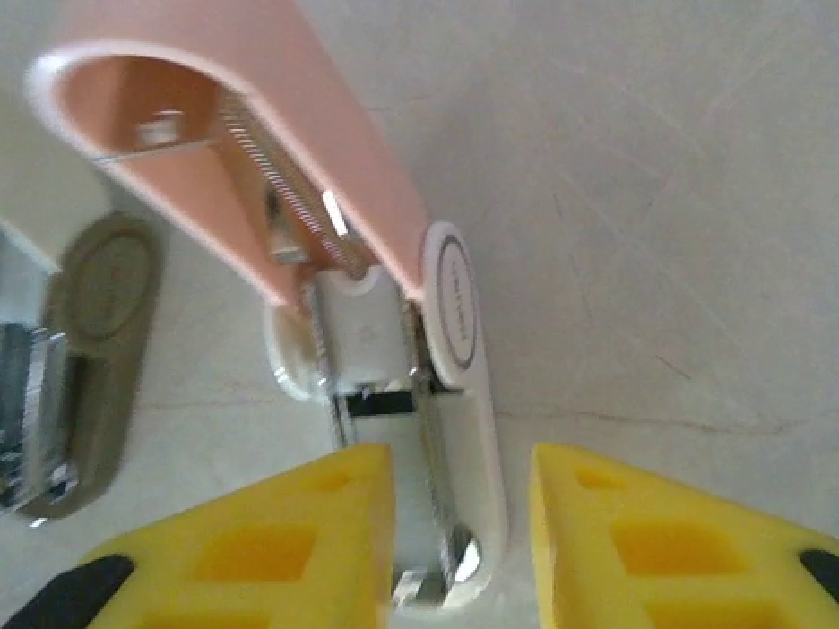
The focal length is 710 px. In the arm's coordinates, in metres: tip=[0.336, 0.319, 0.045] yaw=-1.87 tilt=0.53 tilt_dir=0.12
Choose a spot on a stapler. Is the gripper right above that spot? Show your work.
Stapler: at (187, 74)
Where the gripper would land: (490, 431)
Gap right in the picture ≈ -0.018 m
Gap up in the picture ≈ 0.048 m
Picture right, in the arm's axes = (cos(yaw), sin(yaw)) = (cos(-1.87), sin(-1.87)) = (-0.295, -0.956)
Picture up, in the arm's axes = (-sin(yaw), cos(yaw)) = (0.956, -0.295)
Move = gap right · picture right + gap up · picture up = -0.018 · (-0.295, -0.956) + 0.048 · (0.956, -0.295) = (0.051, 0.003) m
Target = tip + move = (0.336, 0.319) + (0.051, 0.003) = (0.387, 0.322) m
Distance to move = √(0.051² + 0.003²) = 0.051 m
Lined up (within 0.02 m)? 0.051 ≥ 0.02, so no
